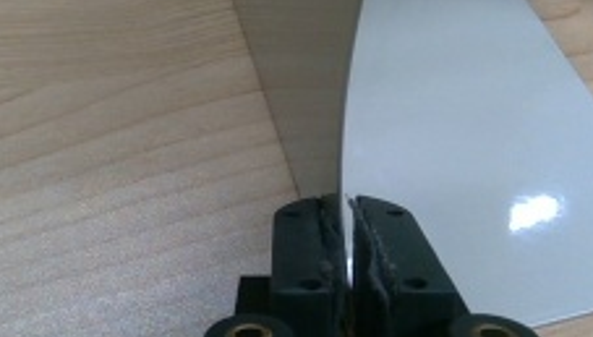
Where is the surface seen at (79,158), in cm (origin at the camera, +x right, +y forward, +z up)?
(-4.8, 12.5, 0.2)

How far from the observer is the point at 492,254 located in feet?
0.407

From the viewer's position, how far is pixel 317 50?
92 mm

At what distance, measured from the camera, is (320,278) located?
0.077 m

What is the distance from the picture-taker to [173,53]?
0.148 metres

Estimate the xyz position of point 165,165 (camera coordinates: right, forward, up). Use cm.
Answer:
(-2.9, 12.7, 0.0)

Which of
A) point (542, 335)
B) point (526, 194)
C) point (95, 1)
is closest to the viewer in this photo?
point (542, 335)

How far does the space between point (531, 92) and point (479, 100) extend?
0.052 ft

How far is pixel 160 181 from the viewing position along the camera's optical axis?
0.408 ft

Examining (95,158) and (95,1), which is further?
(95,1)

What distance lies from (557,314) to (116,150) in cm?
10.2

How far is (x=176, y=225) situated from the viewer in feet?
0.388

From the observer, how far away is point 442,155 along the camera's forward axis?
13.8 cm

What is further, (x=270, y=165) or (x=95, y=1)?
(x=95, y=1)

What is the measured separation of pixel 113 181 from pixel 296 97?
0.154 ft

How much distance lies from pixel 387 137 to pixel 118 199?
0.065 metres

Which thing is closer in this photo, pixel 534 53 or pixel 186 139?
pixel 186 139

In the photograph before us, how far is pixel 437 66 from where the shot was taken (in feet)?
0.513

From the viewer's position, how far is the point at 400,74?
0.153 metres

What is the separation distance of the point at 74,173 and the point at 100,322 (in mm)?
35

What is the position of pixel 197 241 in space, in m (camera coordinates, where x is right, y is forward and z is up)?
(-0.021, 0.117, -0.015)

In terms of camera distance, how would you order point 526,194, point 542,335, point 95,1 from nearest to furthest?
point 542,335 → point 526,194 → point 95,1

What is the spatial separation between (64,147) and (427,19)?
0.105m
